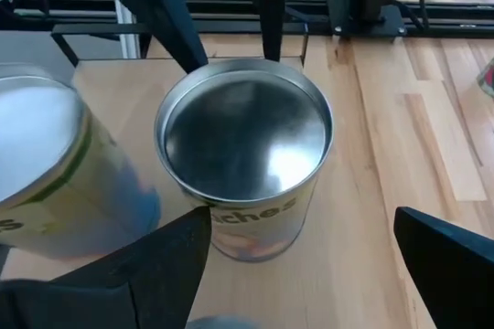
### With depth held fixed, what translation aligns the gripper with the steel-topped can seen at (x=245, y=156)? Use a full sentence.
To aim the arm at the steel-topped can seen at (x=245, y=156), jog it 2.2cm left and 2.3cm up.

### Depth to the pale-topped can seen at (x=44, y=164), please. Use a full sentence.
The pale-topped can seen at (x=44, y=164) sits 10.1cm from the camera.

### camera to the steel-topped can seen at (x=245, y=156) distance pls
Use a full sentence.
In camera coordinates, the steel-topped can seen at (x=245, y=156) has a depth of 10.3cm.

